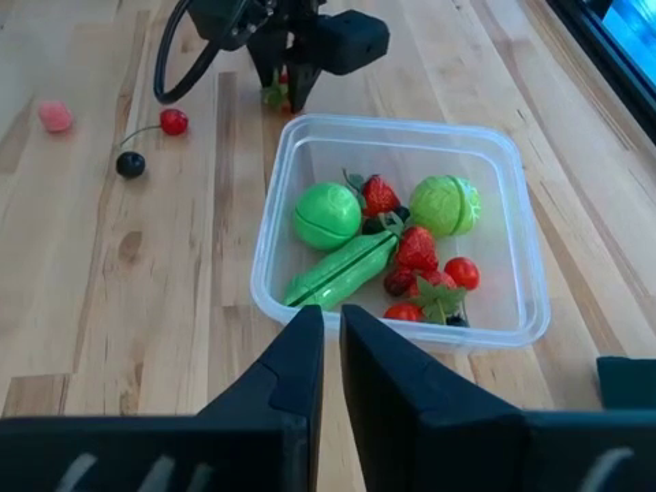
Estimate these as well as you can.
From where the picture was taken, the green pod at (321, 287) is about 0.330 m away.
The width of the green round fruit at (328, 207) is 0.056 m.
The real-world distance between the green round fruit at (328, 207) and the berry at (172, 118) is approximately 0.209 m.
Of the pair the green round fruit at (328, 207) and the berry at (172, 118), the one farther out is the berry.
